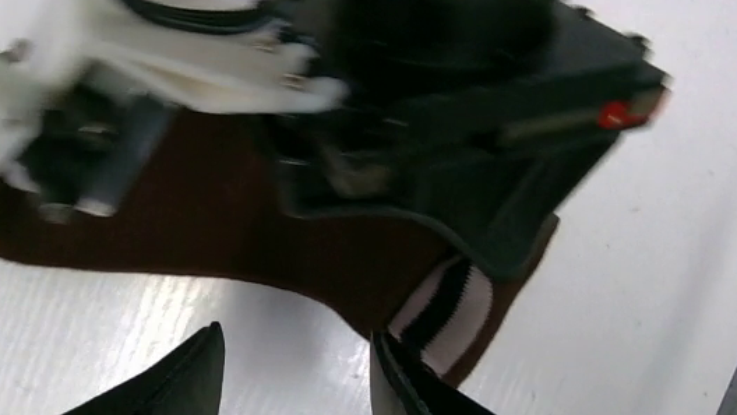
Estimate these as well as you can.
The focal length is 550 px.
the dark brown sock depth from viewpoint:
22.2cm
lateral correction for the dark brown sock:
left
